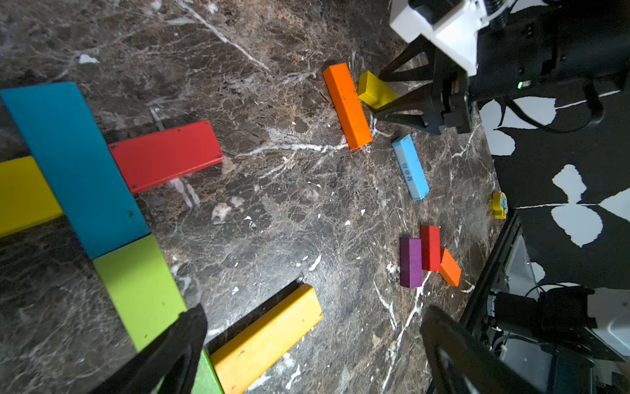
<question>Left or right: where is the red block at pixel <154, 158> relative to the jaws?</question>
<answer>The red block at pixel <154, 158>? left.</answer>
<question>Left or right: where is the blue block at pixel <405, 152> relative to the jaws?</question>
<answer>The blue block at pixel <405, 152>? right.</answer>
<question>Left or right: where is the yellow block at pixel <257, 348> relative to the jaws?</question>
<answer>The yellow block at pixel <257, 348>? left.</answer>
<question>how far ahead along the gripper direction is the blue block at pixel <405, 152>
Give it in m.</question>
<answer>Roughly 0.231 m ahead of the tips.</answer>
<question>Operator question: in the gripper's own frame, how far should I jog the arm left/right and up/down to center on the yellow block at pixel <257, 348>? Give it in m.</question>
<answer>Move 0.039 m left and 0.085 m down.</answer>
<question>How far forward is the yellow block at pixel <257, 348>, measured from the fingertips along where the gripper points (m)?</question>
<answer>Still 0.035 m.</answer>
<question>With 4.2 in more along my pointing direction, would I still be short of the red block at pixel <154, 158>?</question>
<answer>No</answer>
